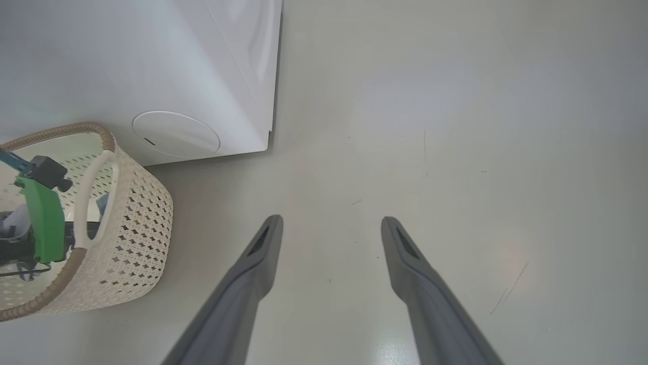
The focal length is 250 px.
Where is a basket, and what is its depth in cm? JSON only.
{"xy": [109, 272], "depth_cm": 25.5}
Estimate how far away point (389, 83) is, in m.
0.421
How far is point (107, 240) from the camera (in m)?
0.251
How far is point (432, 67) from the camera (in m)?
0.420
